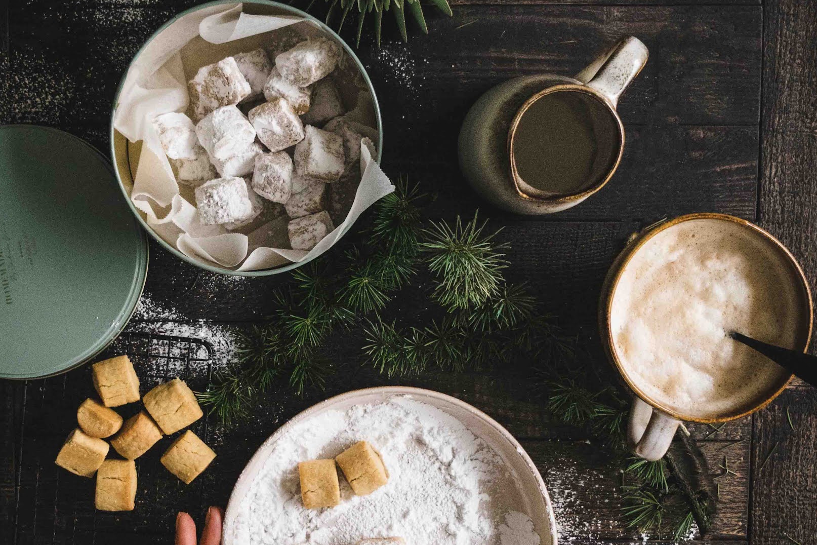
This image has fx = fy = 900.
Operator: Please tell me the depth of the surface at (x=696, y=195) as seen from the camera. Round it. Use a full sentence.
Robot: The camera is separated from the surface at (x=696, y=195) by 58 centimetres.
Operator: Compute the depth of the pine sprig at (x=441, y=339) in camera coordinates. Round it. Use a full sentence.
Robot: Along the camera's viewing axis, the pine sprig at (x=441, y=339) is 57 centimetres out.
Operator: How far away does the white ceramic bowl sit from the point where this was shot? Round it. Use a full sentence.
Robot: Seen from the camera, the white ceramic bowl lies at a depth of 56 centimetres.
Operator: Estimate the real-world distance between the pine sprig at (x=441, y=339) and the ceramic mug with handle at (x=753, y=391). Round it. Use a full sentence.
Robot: The direct distance between the pine sprig at (x=441, y=339) and the ceramic mug with handle at (x=753, y=391) works out to 19 centimetres.
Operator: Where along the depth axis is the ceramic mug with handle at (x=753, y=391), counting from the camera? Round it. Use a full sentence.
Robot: The range from the camera to the ceramic mug with handle at (x=753, y=391) is 53 centimetres.
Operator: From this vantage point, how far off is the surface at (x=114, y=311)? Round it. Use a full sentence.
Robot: The surface at (x=114, y=311) has a depth from the camera of 56 centimetres.
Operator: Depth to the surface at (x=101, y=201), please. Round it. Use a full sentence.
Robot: The camera is separated from the surface at (x=101, y=201) by 56 centimetres.
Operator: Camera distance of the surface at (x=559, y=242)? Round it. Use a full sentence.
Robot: The surface at (x=559, y=242) lies at roughly 58 centimetres from the camera.
